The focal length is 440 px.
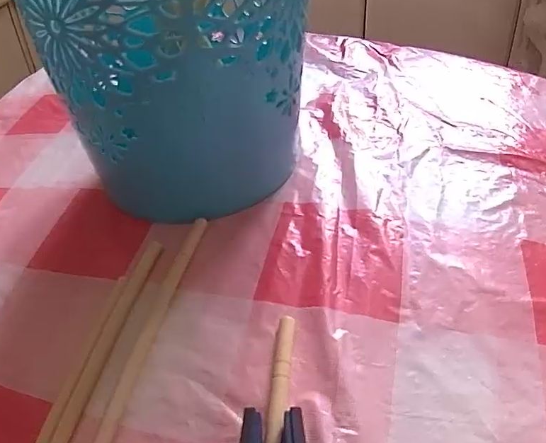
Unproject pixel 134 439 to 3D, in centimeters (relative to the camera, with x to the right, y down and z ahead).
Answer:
(-4.4, 6.7, 11.9)

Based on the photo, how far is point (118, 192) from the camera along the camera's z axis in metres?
0.191

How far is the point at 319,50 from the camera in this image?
1.087ft

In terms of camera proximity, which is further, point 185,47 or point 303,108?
point 303,108

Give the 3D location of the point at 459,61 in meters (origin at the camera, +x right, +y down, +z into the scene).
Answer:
(0.152, -0.141, 0.325)

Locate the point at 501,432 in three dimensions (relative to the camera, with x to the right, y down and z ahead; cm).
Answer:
(7.5, 6.4, 11.4)

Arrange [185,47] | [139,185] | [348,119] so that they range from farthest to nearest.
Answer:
[348,119] → [139,185] → [185,47]

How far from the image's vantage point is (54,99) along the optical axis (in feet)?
1.017

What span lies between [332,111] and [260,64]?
0.112 meters

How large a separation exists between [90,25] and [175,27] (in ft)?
0.091

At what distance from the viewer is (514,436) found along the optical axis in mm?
112

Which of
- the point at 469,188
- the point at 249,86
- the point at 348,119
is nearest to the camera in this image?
the point at 249,86

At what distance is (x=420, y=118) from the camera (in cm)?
25.2

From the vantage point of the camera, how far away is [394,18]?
0.977 m

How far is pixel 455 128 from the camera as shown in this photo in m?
0.244

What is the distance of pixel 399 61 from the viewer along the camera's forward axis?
1.037 feet

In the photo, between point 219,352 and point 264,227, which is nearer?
point 219,352

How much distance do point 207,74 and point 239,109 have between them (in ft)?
0.069

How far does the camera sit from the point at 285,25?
0.154 metres

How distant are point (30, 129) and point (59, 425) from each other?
0.769 feet

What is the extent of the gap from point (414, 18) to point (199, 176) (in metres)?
1.001

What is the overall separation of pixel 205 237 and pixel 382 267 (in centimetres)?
7.4
